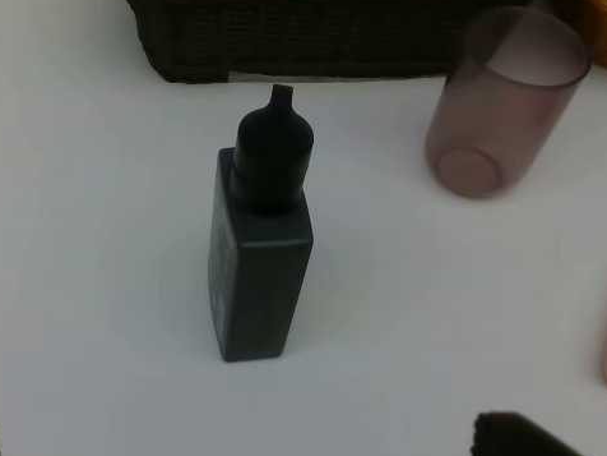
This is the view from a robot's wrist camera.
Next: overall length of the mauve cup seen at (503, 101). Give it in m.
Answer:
approx. 0.116 m
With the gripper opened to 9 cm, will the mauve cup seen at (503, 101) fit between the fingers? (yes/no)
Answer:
yes
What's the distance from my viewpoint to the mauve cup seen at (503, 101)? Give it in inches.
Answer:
approx. 16.8 in
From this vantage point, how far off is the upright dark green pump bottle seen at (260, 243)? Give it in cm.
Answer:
approx. 32.9 cm
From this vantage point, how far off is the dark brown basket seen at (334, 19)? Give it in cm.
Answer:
approx. 49.7 cm
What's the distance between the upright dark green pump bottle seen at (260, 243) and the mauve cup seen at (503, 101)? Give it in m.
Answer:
approx. 0.186 m
